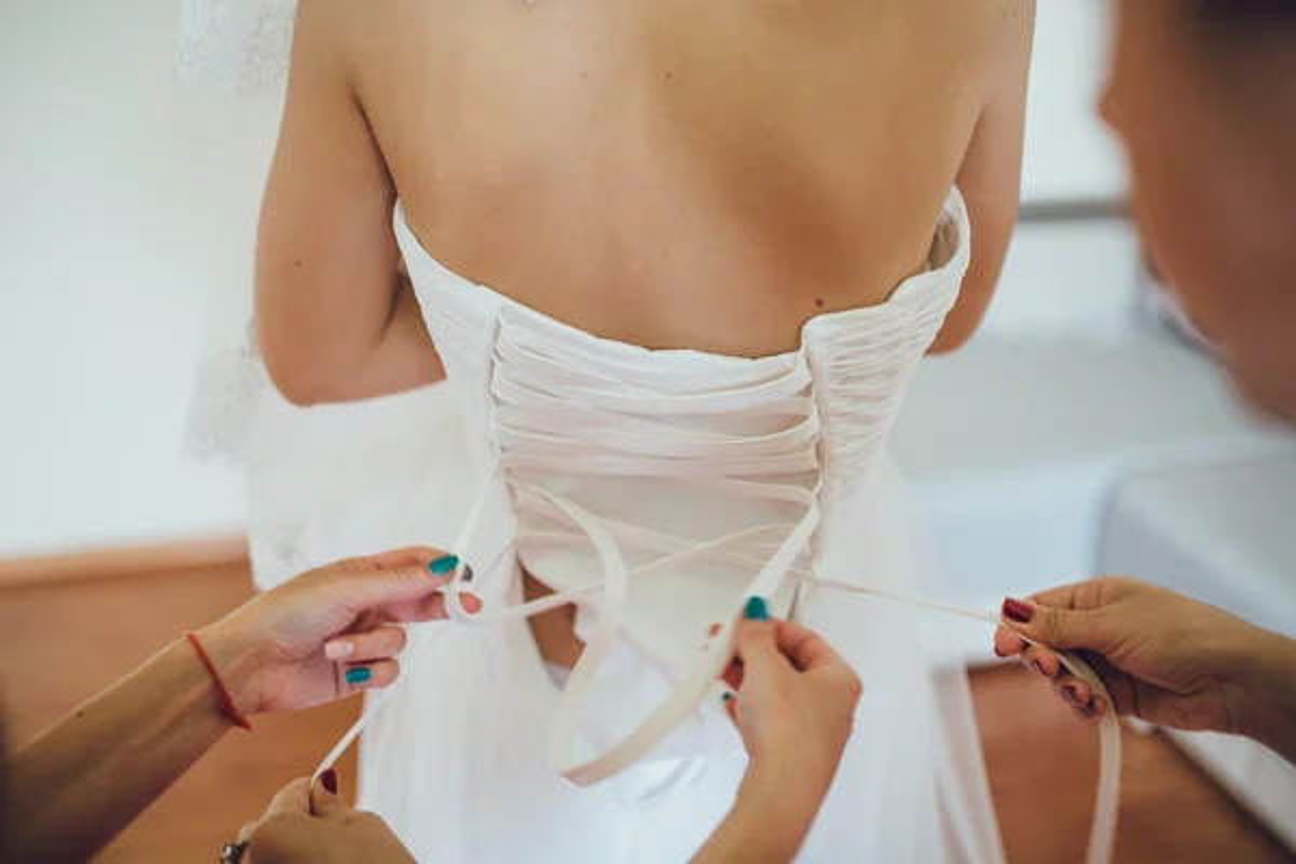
- The bracelet is how far from the camera? Roughly is fine.
- 811 mm
- In this picture, how far from the camera is pixel x=1156, y=664? Roughly is fine.
- 827 mm
- Length of the straight line joining the bracelet at x=219, y=685 and pixel x=837, y=443? Roughly is fine.
- 335 mm
- Distance from pixel x=616, y=417 to pixel x=489, y=35? Roughly is fine.
- 196 mm
- Along the viewing direction, how far away is pixel x=489, y=35? Roughly is fine.
- 736 mm
- the depth at pixel x=837, y=443? Roughly is fine.
- 841 mm
